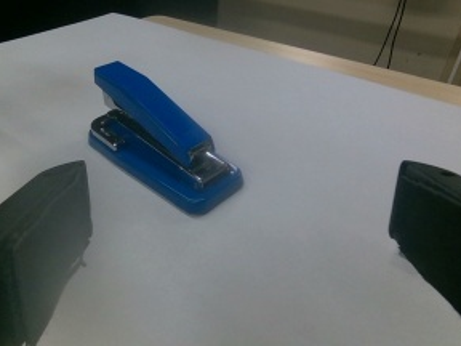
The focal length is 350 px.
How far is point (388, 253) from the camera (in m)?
0.191
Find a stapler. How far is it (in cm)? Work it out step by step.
Position in the image: (144, 133)
Edge pixels: (127, 171), (183, 111)
Apparent size = sqrt((183 - 127)^2 + (171 - 111)^2) = 82 px
Physical size ≈ 5.9 cm
Depth = focal length * physical size / apparent size = 350 * 5.9 / 82 = 25.2 cm
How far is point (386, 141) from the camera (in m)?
0.280
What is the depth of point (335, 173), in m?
0.249
